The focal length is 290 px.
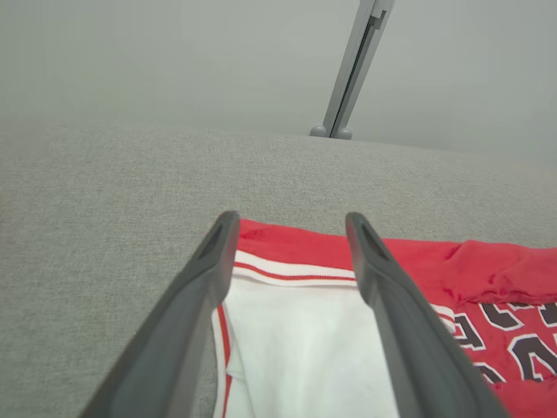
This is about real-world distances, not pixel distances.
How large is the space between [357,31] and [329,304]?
22.72 inches

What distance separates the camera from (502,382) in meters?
0.170

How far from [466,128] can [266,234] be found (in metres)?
0.781

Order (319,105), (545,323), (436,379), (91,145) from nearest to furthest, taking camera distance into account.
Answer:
1. (436,379)
2. (545,323)
3. (91,145)
4. (319,105)

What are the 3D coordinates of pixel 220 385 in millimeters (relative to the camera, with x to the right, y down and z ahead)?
(-31, 96, 157)

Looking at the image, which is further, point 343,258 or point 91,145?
point 91,145

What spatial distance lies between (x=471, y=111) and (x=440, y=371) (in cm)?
86.5

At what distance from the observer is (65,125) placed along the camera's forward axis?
33.3cm

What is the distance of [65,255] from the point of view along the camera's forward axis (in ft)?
0.664

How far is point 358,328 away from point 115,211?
204 mm

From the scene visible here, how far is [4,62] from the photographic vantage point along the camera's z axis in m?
0.529

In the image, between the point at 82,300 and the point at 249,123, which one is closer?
the point at 82,300

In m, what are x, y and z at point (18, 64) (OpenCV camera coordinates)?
(-0.485, -0.270, 0.533)

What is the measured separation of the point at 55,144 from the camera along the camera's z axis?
0.983 ft

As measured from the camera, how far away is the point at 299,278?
0.202 metres

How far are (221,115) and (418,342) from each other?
0.656 meters

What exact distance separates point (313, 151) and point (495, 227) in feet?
0.761

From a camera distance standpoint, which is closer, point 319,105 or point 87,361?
point 87,361

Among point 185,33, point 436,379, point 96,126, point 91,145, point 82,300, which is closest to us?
point 436,379

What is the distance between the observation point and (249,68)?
58.1 centimetres

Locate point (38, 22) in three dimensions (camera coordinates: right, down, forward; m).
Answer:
(-0.418, -0.323, 0.491)

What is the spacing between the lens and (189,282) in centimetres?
7.7

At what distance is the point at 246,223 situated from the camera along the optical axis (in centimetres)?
23.6
